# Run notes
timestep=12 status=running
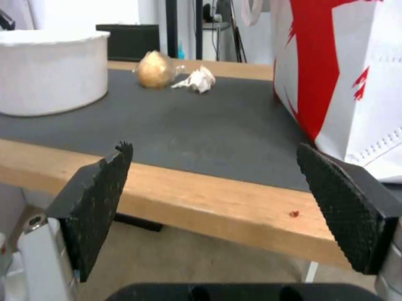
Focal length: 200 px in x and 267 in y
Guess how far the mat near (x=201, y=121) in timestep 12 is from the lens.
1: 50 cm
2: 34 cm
2

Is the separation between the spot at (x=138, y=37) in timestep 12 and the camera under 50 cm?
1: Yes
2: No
2

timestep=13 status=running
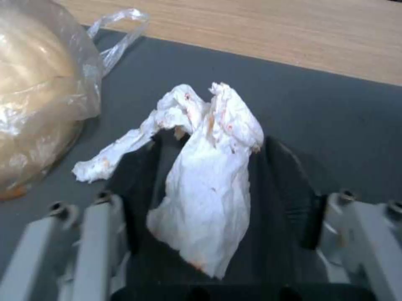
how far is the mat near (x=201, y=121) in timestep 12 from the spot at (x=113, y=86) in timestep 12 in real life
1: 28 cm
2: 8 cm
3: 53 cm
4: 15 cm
1

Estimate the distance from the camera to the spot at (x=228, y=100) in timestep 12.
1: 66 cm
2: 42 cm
2

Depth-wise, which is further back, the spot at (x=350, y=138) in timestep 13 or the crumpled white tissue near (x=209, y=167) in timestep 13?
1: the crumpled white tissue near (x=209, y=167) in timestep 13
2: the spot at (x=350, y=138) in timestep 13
2

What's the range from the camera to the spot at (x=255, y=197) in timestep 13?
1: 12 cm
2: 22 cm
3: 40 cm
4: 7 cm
1

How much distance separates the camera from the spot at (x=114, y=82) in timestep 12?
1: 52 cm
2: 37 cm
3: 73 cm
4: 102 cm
1

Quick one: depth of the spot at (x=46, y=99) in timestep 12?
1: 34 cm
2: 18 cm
1

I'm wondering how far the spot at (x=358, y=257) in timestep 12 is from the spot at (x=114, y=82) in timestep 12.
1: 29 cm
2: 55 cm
2

